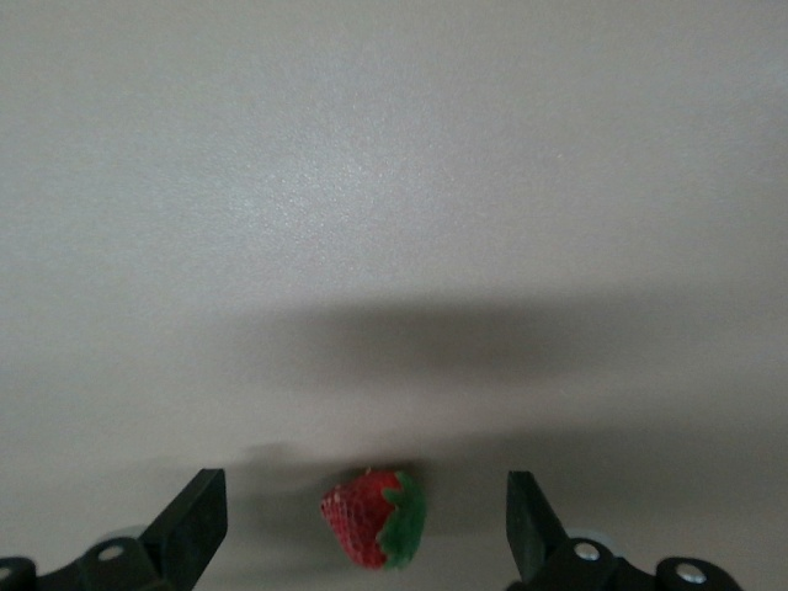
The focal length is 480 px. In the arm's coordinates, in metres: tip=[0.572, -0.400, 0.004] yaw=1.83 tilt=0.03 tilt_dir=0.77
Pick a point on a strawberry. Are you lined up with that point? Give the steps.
Strawberry: at (374, 517)
Going straight down, the gripper lands at: (367, 481)
Offset right in the image ≈ 0.003 m
Offset up in the image ≈ -0.008 m
Image right, in the arm's axes = (cos(yaw), sin(yaw)) = (cos(1.83), sin(1.83)) = (-0.256, 0.967)
Image up, in the arm's axes = (-sin(yaw), cos(yaw)) = (-0.967, -0.256)
Move = offset right · image right + offset up · image up = 0.003 · (-0.256, 0.967) + (-0.008) · (-0.967, -0.256) = (0.007, 0.005) m
Goal = tip + move = (0.572, -0.400) + (0.007, 0.005) = (0.579, -0.395) m
Length of the move = √(0.007² + 0.005²) = 0.009 m
Lined up (within 0.02 m)? 0.009 < 0.02, so yes
